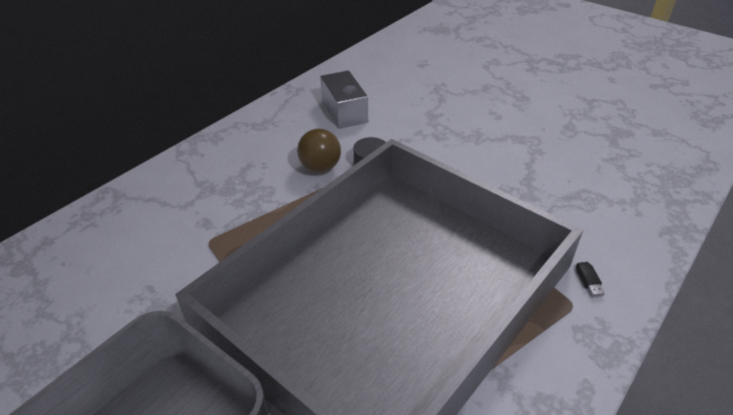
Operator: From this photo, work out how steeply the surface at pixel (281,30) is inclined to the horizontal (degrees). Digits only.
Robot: 90
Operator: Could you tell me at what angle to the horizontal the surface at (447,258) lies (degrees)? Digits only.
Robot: 0
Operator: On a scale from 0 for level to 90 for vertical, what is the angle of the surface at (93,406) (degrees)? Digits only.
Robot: 89
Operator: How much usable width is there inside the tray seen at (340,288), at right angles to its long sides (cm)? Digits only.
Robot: 22.3
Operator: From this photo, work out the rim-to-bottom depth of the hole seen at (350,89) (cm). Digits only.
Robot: 0.8
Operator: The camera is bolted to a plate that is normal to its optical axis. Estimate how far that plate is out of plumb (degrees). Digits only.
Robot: 42
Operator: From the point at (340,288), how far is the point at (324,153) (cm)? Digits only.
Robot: 18.6
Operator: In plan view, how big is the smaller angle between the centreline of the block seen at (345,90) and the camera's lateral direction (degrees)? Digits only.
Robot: 69
